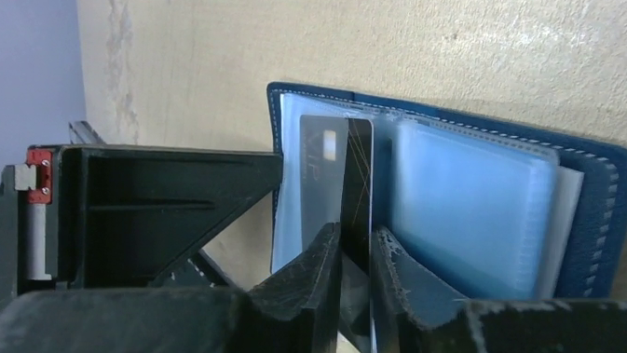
Question: Estimate the distance between the fingertips and the card holder at pixel (606, 163).
Answer: ~3.3 inches

